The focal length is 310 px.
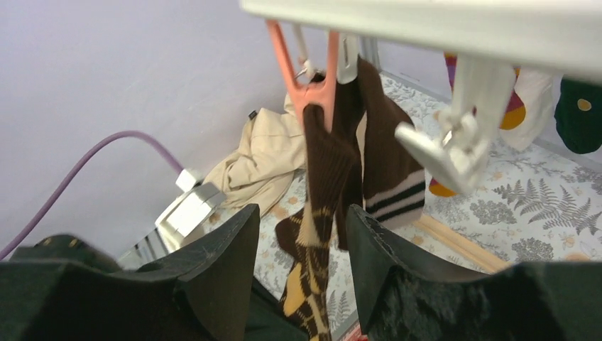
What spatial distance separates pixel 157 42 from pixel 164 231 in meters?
0.441

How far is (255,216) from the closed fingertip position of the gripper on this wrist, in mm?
25

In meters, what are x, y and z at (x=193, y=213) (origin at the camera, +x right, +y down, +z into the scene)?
(-0.091, 0.032, 0.252)

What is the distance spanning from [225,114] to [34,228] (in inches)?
17.33

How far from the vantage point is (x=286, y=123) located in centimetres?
73.8

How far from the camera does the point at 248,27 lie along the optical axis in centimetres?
63.2

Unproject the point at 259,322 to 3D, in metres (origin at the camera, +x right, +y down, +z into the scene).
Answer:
(-0.041, 0.135, 0.279)

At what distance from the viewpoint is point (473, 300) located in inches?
1.72

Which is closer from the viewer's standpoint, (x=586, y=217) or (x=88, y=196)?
(x=586, y=217)

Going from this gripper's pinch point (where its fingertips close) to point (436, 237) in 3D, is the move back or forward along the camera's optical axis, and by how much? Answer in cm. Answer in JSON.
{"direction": "forward", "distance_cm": 40.1}

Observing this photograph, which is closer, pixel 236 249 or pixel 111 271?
pixel 236 249

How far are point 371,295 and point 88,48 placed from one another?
1.970 ft

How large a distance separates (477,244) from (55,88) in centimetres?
76.0

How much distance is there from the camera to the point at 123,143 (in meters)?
0.609

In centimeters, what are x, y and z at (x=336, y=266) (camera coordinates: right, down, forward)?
(6.2, 17.4, 57.7)

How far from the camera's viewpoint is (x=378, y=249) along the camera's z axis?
0.290ft

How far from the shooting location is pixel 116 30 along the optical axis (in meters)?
0.506

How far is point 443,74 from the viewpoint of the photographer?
2.349ft

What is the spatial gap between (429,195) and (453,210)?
2.10 inches

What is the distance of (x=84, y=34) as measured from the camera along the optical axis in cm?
48.5

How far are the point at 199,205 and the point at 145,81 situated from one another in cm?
43.1

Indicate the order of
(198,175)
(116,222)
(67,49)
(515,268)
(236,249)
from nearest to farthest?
(515,268) < (236,249) < (198,175) < (67,49) < (116,222)

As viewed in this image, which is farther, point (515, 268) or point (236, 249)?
point (236, 249)

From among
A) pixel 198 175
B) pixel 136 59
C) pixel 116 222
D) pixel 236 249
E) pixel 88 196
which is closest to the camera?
pixel 236 249

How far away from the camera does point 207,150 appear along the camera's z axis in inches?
28.81

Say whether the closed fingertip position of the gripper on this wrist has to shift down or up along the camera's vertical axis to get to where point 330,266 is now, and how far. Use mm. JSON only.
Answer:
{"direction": "down", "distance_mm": 157}

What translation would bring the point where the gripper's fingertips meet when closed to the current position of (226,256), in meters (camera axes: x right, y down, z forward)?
(-0.022, 0.006, -0.060)
